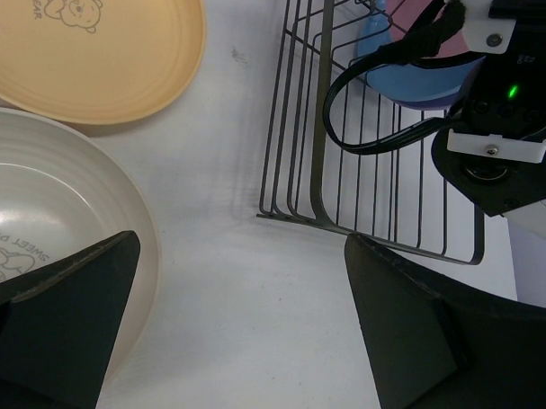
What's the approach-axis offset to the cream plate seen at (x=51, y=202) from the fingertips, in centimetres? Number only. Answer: 6.8
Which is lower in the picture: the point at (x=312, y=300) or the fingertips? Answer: the point at (x=312, y=300)
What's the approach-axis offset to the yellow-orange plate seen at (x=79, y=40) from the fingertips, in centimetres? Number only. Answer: 17.6
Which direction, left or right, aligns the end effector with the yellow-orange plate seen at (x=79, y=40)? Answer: left
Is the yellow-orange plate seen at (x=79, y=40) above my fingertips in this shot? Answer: yes
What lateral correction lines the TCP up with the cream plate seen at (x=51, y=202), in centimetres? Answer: 13.5 to the left
